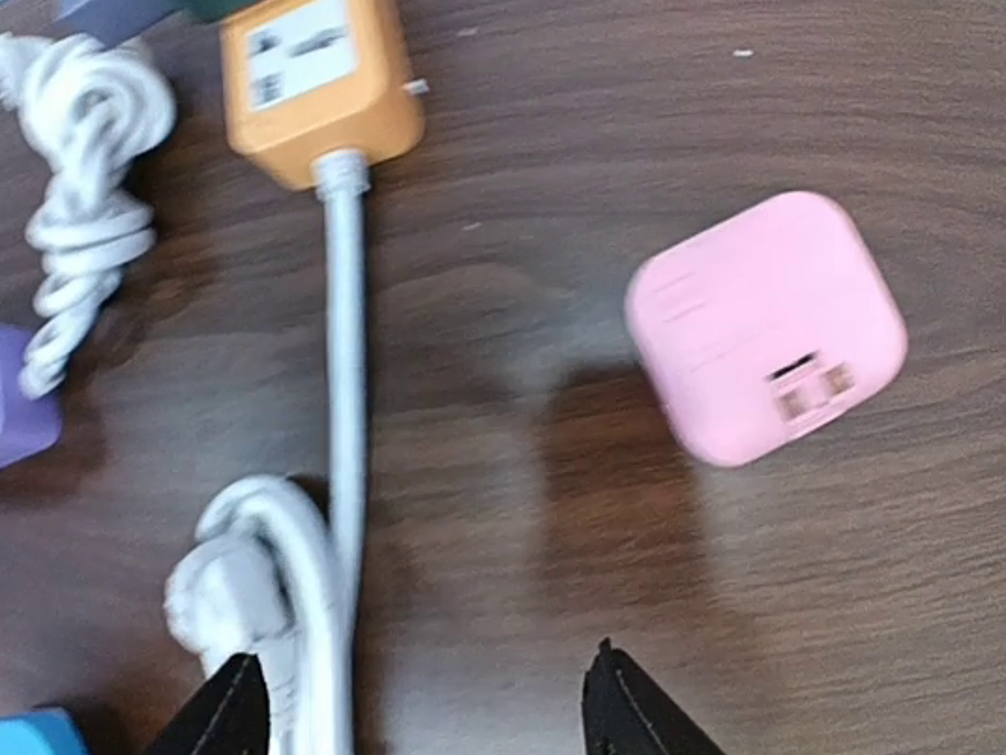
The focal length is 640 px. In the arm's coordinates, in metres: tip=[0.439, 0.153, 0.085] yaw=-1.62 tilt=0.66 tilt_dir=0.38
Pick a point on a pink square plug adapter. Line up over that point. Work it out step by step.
Pink square plug adapter: pixel (767, 328)
Spot straight below the gripper: (513, 592)
Offset right in the picture ≈ 0.069 m
Offset up in the picture ≈ 0.064 m
Picture right, in the arm's axes = (cos(yaw), sin(yaw)) = (cos(-1.62), sin(-1.62)) = (-0.049, -0.999)
Picture up, in the arm's axes = (-sin(yaw), cos(yaw)) = (0.999, -0.049)
Move = offset right * picture right + offset up * picture up = 0.069 * (-0.049, -0.999) + 0.064 * (0.999, -0.049) = (0.061, -0.072) m
Goal = tip + move = (0.439, 0.153) + (0.061, -0.072) = (0.500, 0.081) m
Distance to move = sqrt(0.061^2 + (-0.072)^2) = 0.094 m
Lined up before moving (within 0.02 m)? 0.094 >= 0.02, so no
